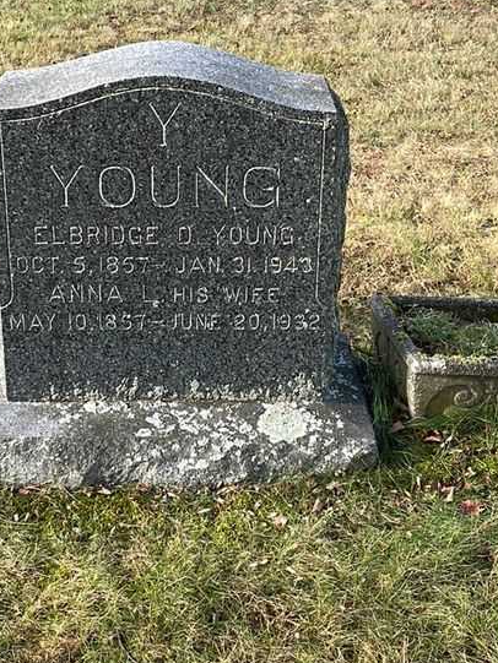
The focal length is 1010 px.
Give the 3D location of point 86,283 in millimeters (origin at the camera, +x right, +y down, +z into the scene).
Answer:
(-564, -166, 3474)

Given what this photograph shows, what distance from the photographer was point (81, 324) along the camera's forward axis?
354 cm

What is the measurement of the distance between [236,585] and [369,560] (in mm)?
428

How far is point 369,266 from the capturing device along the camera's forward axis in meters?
5.05

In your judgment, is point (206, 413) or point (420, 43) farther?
point (420, 43)

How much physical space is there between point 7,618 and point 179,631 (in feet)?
1.65

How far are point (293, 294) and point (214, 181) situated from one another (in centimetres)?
51

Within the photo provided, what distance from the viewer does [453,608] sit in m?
2.98

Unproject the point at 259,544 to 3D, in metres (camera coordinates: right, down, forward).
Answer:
(0.03, 0.68, 3.23)

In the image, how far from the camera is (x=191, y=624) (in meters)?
2.90

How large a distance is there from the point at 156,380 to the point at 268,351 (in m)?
0.42

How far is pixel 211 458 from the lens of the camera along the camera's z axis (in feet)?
11.3

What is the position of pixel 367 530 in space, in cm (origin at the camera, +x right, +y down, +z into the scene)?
(38, 64, 329)

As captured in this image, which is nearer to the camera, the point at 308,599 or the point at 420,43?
the point at 308,599

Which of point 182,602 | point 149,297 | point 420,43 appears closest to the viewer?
point 182,602

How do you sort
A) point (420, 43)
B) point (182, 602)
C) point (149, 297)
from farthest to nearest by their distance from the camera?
point (420, 43) > point (149, 297) > point (182, 602)

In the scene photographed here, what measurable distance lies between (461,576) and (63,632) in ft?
3.97

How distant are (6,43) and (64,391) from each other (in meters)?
5.53

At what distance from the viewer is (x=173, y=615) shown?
2.92 metres

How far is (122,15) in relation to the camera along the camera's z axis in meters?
9.16

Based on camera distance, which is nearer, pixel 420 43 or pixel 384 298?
pixel 384 298

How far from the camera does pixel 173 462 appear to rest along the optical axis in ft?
11.3

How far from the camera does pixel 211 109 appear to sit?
10.7 ft
